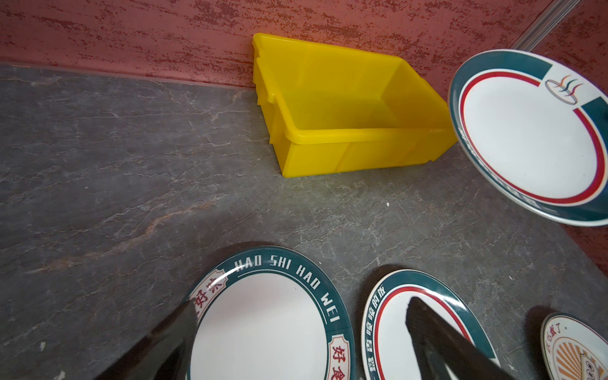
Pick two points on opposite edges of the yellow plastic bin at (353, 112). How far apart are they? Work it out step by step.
Actual size ≈ 24.9 cm
Edge pixels: (348, 48), (361, 169)
Size in the image = sqrt((361 - 348)^2 + (169 - 48)^2) = 122 px
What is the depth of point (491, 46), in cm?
56.8
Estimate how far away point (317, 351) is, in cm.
22.4
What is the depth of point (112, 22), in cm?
33.7
